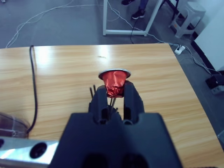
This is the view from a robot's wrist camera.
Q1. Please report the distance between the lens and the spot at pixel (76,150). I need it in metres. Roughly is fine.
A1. It's about 0.04 m away.

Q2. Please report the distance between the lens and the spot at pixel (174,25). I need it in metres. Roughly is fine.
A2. It's about 1.88 m away.

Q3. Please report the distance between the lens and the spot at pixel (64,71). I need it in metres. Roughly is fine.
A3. It's about 0.40 m away.

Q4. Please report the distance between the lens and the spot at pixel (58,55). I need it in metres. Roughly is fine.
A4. It's about 0.43 m away.

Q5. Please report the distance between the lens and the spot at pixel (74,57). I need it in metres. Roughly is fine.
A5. It's about 0.44 m away.

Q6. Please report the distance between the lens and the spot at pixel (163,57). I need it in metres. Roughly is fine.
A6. It's about 0.50 m away.

